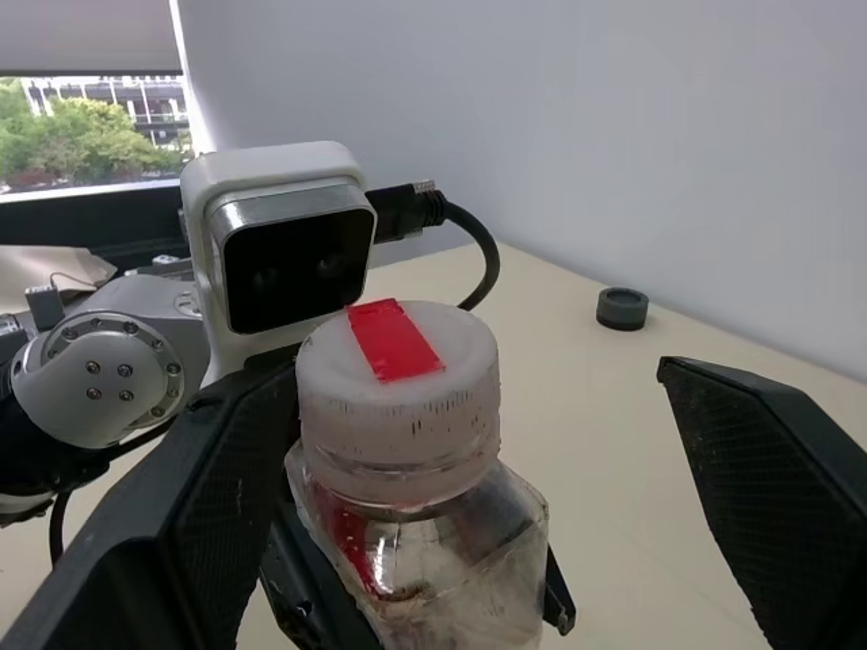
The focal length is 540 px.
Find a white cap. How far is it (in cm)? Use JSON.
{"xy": [396, 423], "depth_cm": 8.4}
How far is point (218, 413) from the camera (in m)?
0.073
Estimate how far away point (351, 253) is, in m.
0.140
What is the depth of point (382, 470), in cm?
8.8
